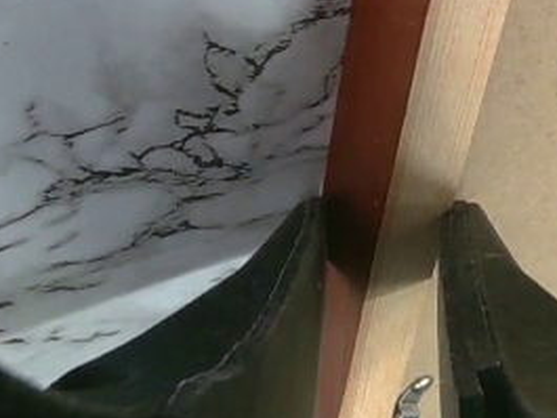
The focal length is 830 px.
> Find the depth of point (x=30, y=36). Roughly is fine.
0.11 m
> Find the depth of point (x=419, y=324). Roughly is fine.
0.17 m
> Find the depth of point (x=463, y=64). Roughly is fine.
0.11 m
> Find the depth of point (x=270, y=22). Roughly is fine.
0.12 m
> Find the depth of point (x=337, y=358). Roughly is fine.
0.16 m
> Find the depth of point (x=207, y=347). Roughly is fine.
0.09 m
